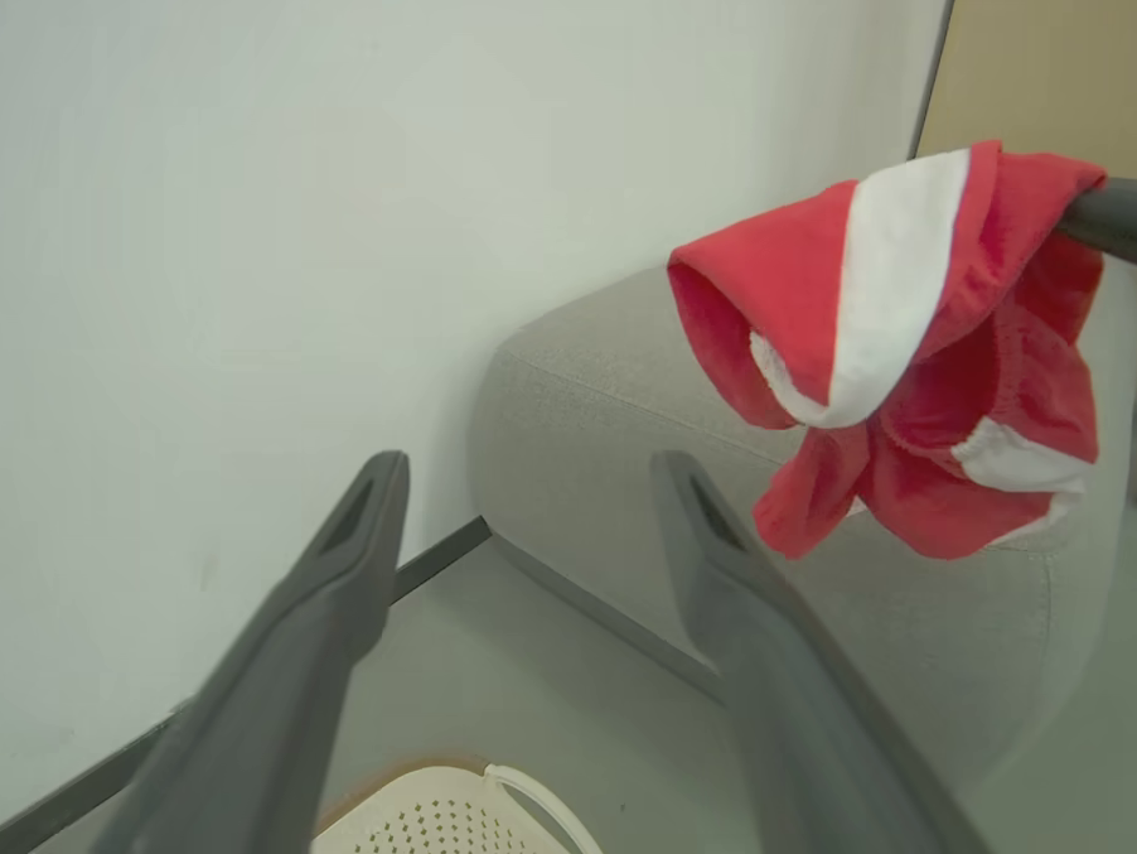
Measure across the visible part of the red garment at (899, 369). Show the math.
Actual span ~ 13.7 cm
Edges: (746, 418), (1088, 310)
Apparent span = sqrt((1088 - 746)**2 + (418 - 310)**2) = 359 px
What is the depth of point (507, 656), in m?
0.70
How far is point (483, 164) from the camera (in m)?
0.64
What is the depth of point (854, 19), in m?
1.15
